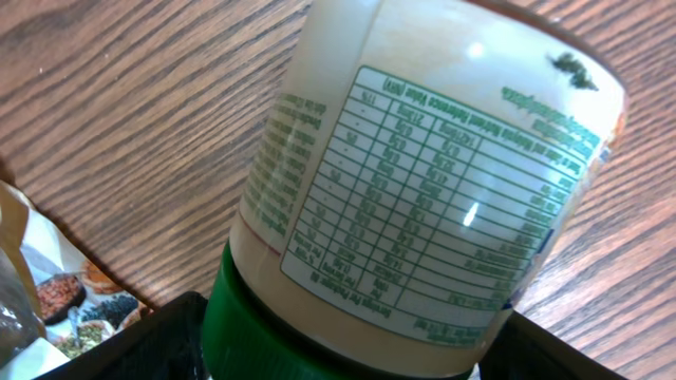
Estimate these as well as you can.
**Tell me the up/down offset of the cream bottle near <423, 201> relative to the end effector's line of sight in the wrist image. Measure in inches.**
up 1.8

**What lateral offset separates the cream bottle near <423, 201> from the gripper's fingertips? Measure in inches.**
right 0.6

